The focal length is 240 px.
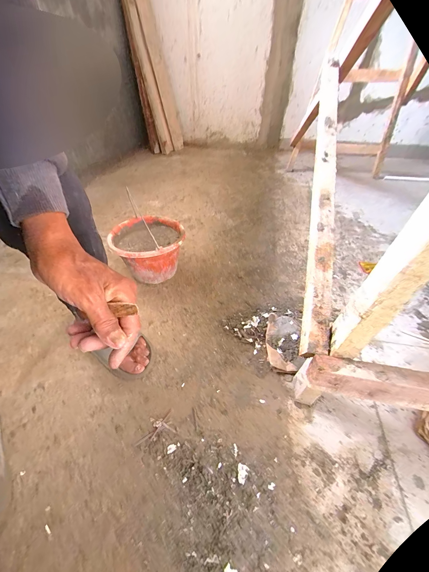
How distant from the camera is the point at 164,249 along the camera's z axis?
72.0 cm

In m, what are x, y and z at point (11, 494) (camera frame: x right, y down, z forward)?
(-0.359, 0.368, 0.420)

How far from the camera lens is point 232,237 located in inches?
41.86

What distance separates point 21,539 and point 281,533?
0.423 metres

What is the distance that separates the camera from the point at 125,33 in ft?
5.121

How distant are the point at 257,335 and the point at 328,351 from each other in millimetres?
247

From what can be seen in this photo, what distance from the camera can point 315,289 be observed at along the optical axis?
1.549 ft

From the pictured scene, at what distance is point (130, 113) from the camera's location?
1780mm

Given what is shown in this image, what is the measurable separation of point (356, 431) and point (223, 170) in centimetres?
180.9

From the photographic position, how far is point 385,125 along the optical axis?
58.62 inches

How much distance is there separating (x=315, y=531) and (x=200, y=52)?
246.4 cm

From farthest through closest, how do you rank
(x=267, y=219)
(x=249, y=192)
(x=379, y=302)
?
(x=249, y=192) > (x=267, y=219) > (x=379, y=302)

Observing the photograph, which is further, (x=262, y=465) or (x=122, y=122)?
(x=122, y=122)

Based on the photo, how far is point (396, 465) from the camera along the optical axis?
0.454 meters

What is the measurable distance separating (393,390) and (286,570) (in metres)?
0.320

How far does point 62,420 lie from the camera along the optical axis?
52.1 cm

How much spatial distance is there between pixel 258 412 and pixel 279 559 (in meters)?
0.214

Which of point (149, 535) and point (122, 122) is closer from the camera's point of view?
point (149, 535)

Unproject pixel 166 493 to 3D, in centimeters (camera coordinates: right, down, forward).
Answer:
(-8.7, 37.3, 42.7)

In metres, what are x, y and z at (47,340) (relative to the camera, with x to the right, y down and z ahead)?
(-0.470, 0.152, 0.672)

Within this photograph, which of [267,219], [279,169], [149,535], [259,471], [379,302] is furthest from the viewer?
[279,169]

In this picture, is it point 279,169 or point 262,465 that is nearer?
point 262,465

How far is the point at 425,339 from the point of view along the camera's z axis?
2.152ft
